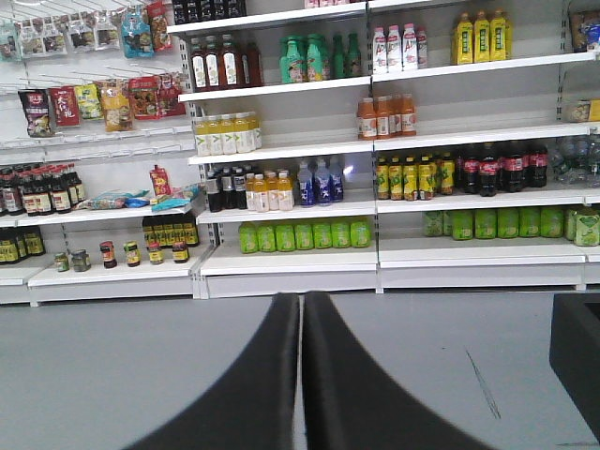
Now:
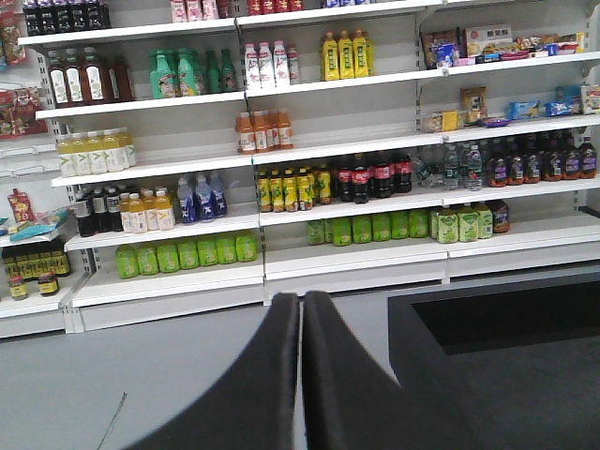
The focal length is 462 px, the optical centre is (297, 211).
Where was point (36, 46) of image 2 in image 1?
[180, 34]
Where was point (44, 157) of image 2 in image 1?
[181, 137]
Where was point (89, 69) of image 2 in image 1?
[226, 55]
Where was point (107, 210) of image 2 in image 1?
[234, 188]
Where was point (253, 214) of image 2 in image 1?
[369, 200]
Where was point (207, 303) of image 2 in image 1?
[320, 284]
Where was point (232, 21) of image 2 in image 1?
[363, 4]
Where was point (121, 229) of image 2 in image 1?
[245, 207]
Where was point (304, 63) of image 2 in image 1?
[433, 46]
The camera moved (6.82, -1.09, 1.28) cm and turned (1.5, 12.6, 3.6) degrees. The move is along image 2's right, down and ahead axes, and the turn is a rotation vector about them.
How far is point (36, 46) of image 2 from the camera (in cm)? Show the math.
Same point in image 1: (180, 34)
Lens distortion: small
Without the rotation = (180, 34) rotated by (-1.5, -12.6, -3.6) degrees = (54, 44)
Disparity in x = 54 − 36 = 18 px
Pixels from centre = 54 − 297 = -243 px
Depth = (focal length × move right − pixels from centre × move ahead) ÷ disparity = (462 × 6.82 − (-243) × 1.28) ÷ 18 = (3150.84 − (-311.04)) ÷ 18 = 3461.88 ÷ 18 = 192.3 cm
